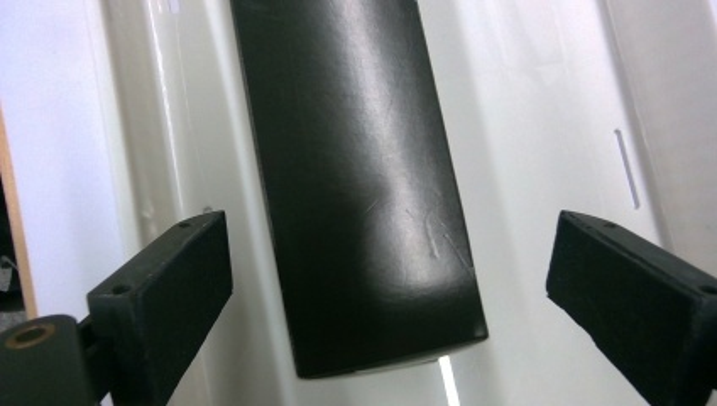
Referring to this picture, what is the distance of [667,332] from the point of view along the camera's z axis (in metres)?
0.063

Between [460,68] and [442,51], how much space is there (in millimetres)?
11

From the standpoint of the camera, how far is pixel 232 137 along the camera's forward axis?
146 millimetres

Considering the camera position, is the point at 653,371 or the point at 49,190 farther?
the point at 49,190

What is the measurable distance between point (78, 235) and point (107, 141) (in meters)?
0.038

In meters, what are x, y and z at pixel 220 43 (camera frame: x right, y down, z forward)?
(-0.056, -0.065, 0.148)

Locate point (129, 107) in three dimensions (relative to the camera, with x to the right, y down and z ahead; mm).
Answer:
(-88, -37, 141)

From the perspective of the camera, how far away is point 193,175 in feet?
0.472

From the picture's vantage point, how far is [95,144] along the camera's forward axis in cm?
14.4

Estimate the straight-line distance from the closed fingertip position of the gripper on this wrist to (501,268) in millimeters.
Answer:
64

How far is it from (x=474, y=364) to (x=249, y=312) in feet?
0.296

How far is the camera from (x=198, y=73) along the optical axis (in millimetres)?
147

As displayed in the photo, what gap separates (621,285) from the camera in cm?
7.3

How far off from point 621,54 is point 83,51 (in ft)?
0.736

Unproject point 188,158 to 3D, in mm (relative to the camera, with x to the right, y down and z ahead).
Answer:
(-67, -17, 144)

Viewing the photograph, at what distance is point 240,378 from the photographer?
5.40 inches

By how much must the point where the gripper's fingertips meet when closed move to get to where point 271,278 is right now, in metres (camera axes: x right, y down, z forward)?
(-0.042, 0.023, 0.029)

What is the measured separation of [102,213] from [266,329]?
78mm

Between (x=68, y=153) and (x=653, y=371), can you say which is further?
(x=68, y=153)

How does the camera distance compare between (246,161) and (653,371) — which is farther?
(246,161)

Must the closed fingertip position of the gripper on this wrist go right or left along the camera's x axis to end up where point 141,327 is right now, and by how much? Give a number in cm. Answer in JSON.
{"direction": "left", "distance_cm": 4.4}

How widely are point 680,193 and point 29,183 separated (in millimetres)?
256

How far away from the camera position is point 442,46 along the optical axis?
155 mm

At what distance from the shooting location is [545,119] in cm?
15.5

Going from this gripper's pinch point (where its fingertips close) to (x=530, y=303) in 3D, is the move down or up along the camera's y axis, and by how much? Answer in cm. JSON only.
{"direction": "down", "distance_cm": 3.4}
